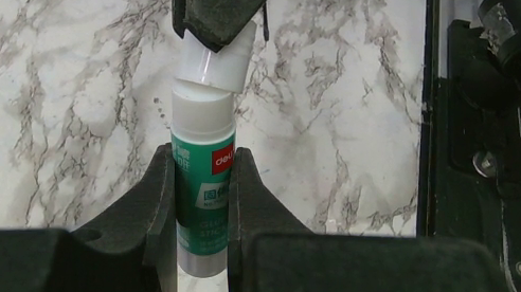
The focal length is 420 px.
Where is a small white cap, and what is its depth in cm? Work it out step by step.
Location: (222, 69)
Edge pixels: (183, 43), (249, 58)
Span in pixels = sqrt((249 - 183)^2 + (58 - 43)^2) = 68 px
Actual span ≈ 1.9 cm
Depth = focal length * actual span / span in pixels = 420 * 1.9 / 68 = 11.7 cm
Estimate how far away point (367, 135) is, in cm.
42.7
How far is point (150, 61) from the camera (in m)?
0.46
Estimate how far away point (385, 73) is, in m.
0.47
